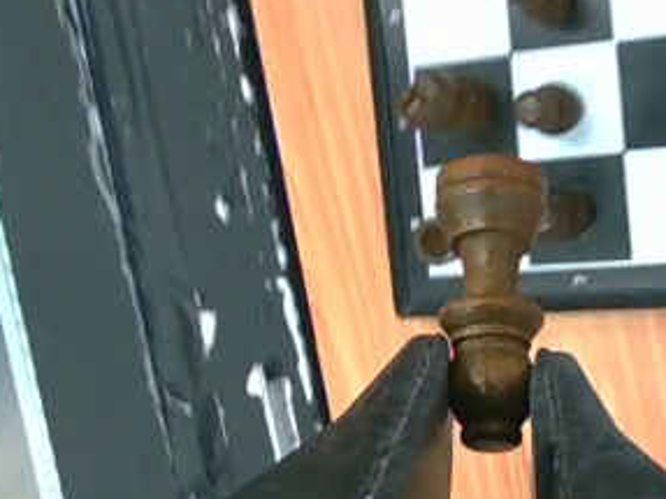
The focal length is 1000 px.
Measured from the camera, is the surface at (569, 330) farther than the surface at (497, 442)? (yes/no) yes
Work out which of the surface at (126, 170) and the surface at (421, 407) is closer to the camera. the surface at (421, 407)
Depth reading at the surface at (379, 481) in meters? around 0.093 m
